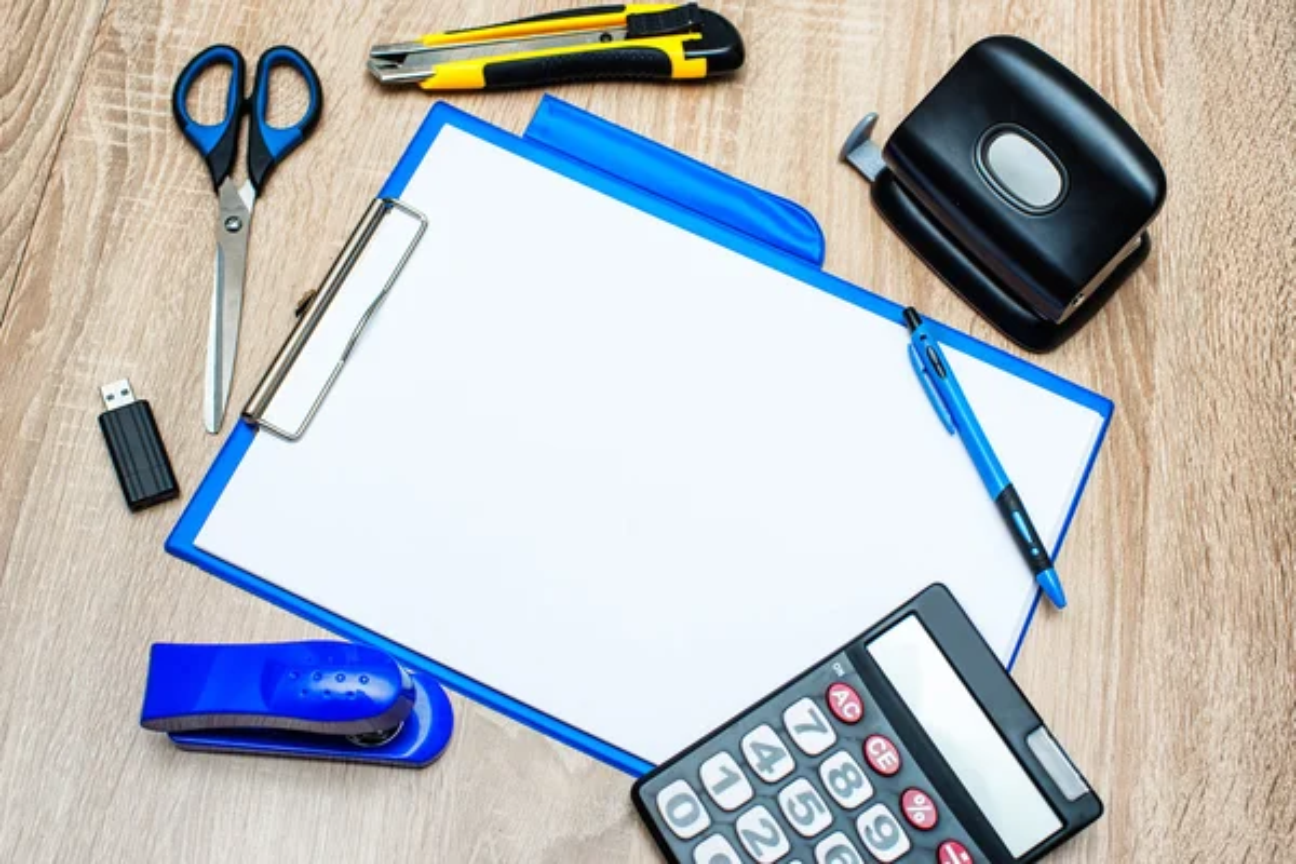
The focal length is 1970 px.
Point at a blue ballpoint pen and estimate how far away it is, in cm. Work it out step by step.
Position in the image: (979, 450)
Edge pixels: (906, 309), (1063, 605)
Apparent span = √((1063 − 906)² + (605 − 309)²) = 335 px
Physical span ≈ 14.0 cm
Distance from the camera = focal length × physical span ÷ apparent span = 1970 × 14.0 ÷ 335 = 82.3 cm
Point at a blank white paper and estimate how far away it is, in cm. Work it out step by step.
Position in the image: (631, 465)
Edge pixels: (255, 439), (1065, 510)
Apparent span = √((1065 − 255)² + (510 − 439)²) = 813 px
Physical span ≈ 33.7 cm
Distance from the camera = focal length × physical span ÷ apparent span = 1970 × 33.7 ÷ 813 = 81.7 cm
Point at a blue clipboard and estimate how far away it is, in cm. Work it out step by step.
Position in the image: (666, 201)
Edge pixels: (212, 571), (808, 214)
Apparent span = √((808 − 212)² + (571 − 214)²) = 695 px
Physical span ≈ 30.3 cm
Distance from the camera = focal length × physical span ÷ apparent span = 1970 × 30.3 ÷ 695 = 85.9 cm
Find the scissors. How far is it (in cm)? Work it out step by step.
Position in the image: (232, 193)
Edge pixels: (214, 430), (262, 55)
Apparent span = √((262 − 214)² + (430 − 55)²) = 378 px
Physical span ≈ 16.3 cm
Distance from the camera = focal length × physical span ÷ apparent span = 1970 × 16.3 ÷ 378 = 84.9 cm
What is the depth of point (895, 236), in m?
0.860
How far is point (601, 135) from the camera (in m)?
0.868
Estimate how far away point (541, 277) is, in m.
0.848
